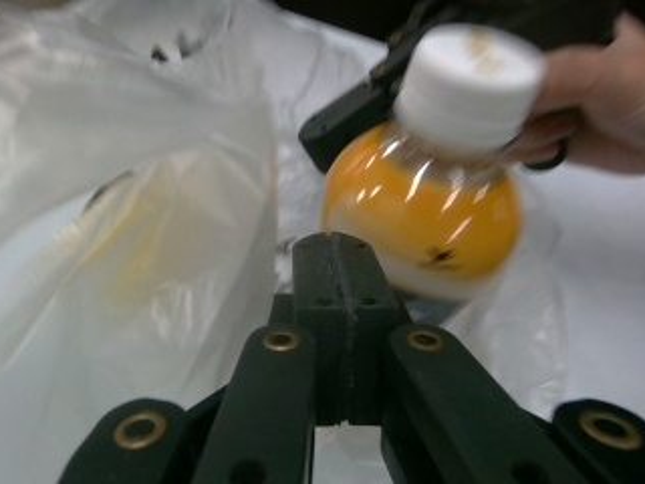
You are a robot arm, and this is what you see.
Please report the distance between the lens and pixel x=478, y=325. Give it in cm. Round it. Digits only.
26

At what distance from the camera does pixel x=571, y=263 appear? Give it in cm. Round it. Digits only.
30

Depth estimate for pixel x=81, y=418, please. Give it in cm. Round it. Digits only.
19

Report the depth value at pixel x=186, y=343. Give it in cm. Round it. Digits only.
22

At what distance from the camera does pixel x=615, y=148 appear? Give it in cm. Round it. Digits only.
24

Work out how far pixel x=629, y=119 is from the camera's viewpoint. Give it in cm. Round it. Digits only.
20

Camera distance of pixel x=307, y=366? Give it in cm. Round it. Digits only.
7

